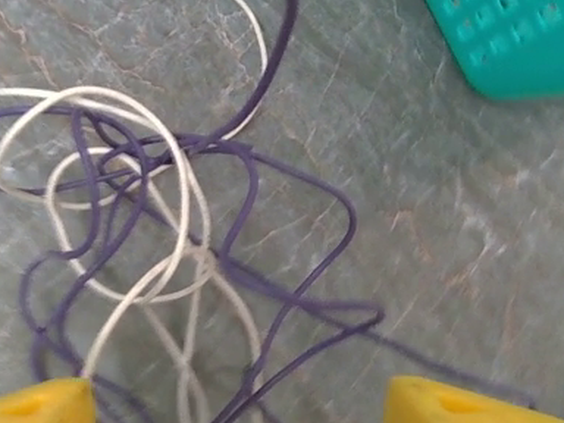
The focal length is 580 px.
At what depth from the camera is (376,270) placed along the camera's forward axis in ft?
0.672

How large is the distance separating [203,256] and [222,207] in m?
0.017

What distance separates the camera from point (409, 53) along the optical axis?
222mm

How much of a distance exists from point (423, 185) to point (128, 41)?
117 millimetres

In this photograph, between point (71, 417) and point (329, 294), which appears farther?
point (329, 294)

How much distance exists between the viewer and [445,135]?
0.223m

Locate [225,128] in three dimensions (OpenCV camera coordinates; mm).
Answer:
(-19, -28, 191)

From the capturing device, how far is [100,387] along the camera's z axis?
0.167 m

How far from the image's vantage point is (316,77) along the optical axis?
206mm

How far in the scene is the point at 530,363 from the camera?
0.733 ft

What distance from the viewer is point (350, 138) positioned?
0.682 feet

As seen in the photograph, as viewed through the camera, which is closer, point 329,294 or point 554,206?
point 329,294

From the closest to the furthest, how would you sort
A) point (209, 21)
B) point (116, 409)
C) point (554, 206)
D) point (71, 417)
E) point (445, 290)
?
point (71, 417), point (116, 409), point (209, 21), point (445, 290), point (554, 206)

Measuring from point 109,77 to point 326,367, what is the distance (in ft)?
0.389

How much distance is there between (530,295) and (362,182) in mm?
81

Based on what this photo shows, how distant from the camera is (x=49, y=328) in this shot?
16.4 cm

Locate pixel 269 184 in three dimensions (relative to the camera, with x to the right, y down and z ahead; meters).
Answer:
(-0.005, -0.009, 0.195)

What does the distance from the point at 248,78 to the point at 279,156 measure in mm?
29

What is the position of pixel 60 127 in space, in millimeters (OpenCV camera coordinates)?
(-68, -26, 172)

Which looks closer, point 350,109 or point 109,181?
point 109,181

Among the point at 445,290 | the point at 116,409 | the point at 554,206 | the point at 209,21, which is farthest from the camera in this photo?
the point at 554,206

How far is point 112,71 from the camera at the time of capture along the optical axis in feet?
0.589

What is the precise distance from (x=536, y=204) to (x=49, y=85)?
187 mm
